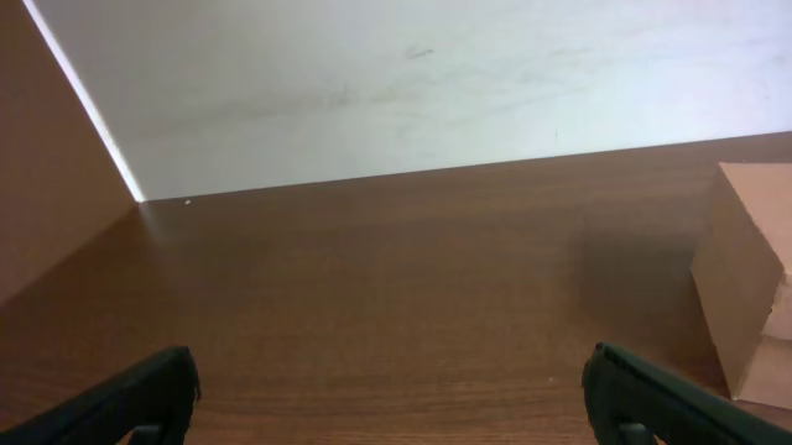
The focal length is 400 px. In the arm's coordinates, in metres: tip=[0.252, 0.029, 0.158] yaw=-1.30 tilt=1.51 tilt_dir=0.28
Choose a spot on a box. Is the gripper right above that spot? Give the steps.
Box: pixel (740, 267)
Spot straight below the gripper: below the picture
Offset right in the picture ~ 0.202 m
Offset up in the picture ~ 0.138 m
Picture right, in the arm's axes = (cos(yaw), sin(yaw)) = (cos(-1.30), sin(-1.30)) = (0.267, -0.964)
Picture up, in the arm's axes = (-sin(yaw), cos(yaw)) = (0.964, 0.267)
Move = offset right * picture right + offset up * picture up = 0.202 * (0.267, -0.964) + 0.138 * (0.964, 0.267) = (0.187, -0.158) m
New position = tip + move = (0.252, 0.029) + (0.187, -0.158) = (0.439, -0.129) m
Distance to move = sqrt(0.187**2 + (-0.158)**2) = 0.245 m
Lined up (within 0.02 m)? 0.245 >= 0.02, so no
